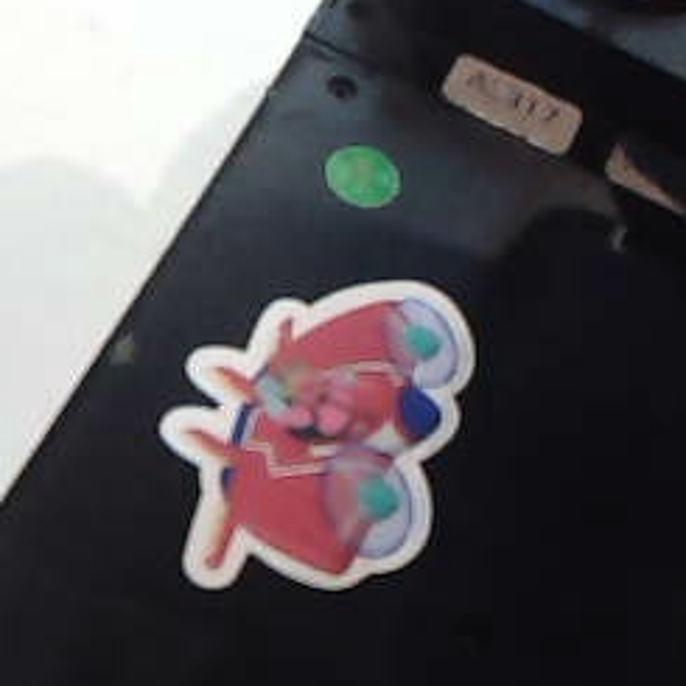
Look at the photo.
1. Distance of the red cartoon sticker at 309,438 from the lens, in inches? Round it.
6
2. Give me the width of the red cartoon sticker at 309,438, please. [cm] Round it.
3
